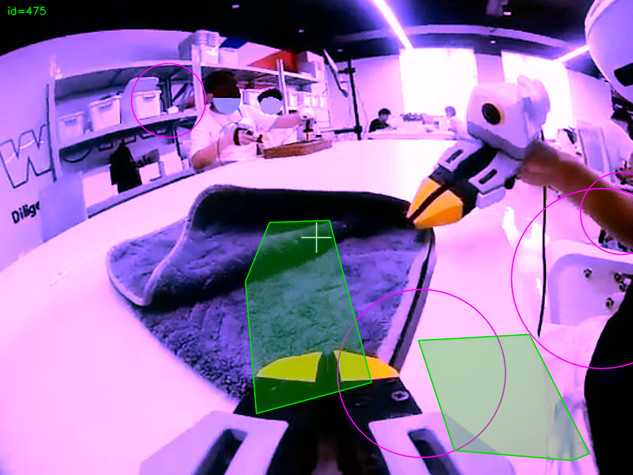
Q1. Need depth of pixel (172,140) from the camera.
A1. ~288.8 cm.

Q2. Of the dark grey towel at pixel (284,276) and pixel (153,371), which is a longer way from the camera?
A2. The dark grey towel at pixel (284,276).

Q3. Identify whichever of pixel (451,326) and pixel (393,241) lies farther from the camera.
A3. Pixel (393,241).

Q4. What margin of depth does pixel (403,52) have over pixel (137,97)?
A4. ~302.6 cm.

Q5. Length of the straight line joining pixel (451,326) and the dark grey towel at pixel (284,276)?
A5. ~13.7 cm.

